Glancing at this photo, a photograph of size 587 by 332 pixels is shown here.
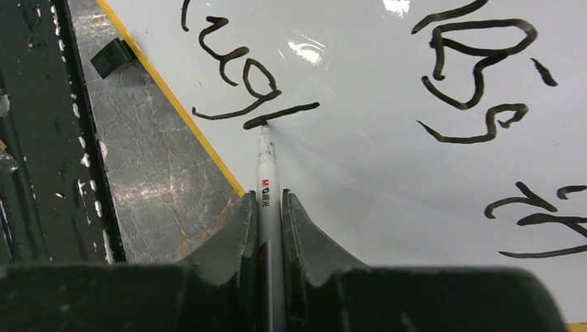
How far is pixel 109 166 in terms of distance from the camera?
0.755 feet

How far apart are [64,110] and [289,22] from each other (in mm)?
162

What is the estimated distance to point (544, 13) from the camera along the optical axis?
118 millimetres

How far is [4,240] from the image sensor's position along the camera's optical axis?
22.0 centimetres

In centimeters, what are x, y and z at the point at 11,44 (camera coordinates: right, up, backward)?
(-17.6, 7.5, -20.8)

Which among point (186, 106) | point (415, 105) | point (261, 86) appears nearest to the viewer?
point (415, 105)

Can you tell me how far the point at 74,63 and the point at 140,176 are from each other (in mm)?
83

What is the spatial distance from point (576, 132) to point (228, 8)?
0.493 ft

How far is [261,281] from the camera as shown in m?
0.106

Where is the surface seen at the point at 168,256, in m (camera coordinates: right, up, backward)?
(-0.088, -0.064, -0.247)

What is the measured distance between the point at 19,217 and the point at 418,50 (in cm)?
25.7

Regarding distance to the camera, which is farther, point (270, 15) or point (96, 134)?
point (96, 134)

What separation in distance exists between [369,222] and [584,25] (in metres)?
0.119

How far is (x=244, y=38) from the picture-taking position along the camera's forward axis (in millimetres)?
168

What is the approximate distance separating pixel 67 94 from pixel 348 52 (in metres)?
0.182

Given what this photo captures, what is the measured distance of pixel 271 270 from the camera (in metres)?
0.106

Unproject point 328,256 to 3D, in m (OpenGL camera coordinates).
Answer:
(0.008, -0.021, -0.082)

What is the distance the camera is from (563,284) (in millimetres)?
163

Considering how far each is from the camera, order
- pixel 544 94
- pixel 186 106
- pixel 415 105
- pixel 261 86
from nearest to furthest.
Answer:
1. pixel 544 94
2. pixel 415 105
3. pixel 261 86
4. pixel 186 106

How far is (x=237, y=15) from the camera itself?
6.47 inches

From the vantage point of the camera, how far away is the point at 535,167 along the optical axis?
14.3 cm

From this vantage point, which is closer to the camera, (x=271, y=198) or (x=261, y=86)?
(x=271, y=198)

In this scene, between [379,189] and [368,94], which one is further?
[379,189]
